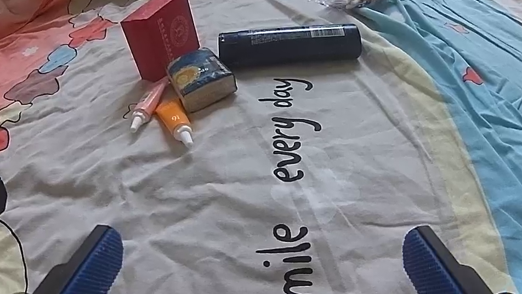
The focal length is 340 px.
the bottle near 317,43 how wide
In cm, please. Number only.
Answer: 3.4
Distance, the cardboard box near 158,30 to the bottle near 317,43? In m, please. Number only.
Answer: 0.146
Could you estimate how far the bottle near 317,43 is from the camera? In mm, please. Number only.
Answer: 296
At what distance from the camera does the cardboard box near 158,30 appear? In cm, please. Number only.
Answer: 29.0
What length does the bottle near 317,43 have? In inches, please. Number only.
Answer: 5.2
